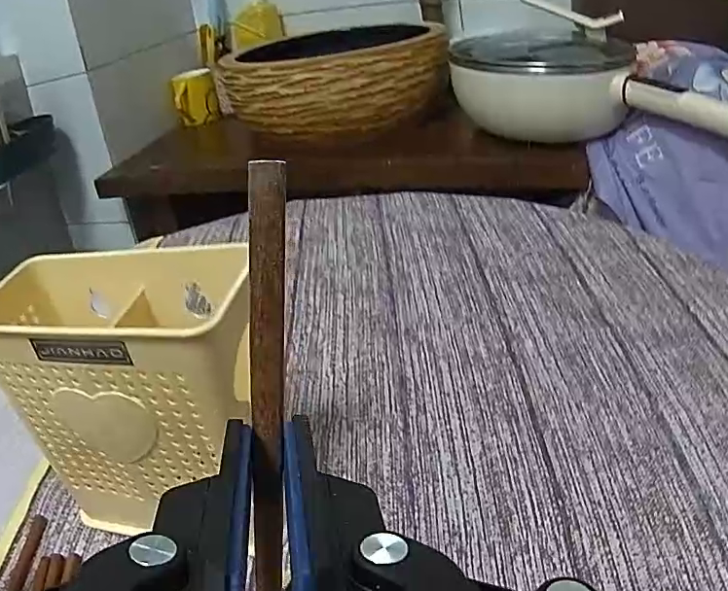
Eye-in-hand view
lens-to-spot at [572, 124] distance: 73.2 cm
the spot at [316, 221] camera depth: 64.6 cm
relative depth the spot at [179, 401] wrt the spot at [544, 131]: -51.4 cm
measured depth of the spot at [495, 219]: 60.9 cm
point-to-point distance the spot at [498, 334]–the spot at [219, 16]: 102.9 cm
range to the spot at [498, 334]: 44.2 cm
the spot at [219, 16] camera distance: 115.5 cm
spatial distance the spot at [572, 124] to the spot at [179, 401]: 66.4 cm
